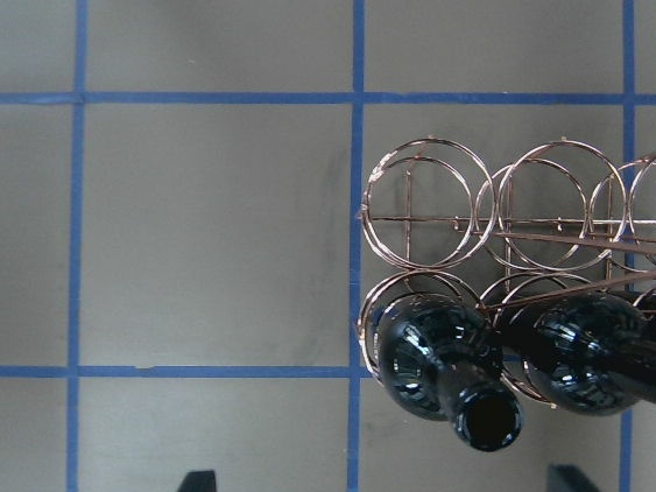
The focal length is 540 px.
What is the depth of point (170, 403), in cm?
47.1
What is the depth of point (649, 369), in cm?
24.3
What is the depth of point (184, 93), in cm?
46.4
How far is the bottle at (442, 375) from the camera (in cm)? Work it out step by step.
Actual size: about 6.6 cm
Opposite edges: (390, 394), (500, 355)
Size in the image = sqrt((500 - 390)^2 + (394 - 355)^2) = 117 px
Depth = focal length * actual size / size in the image = 540 * 6.6 / 117 = 30.5 cm
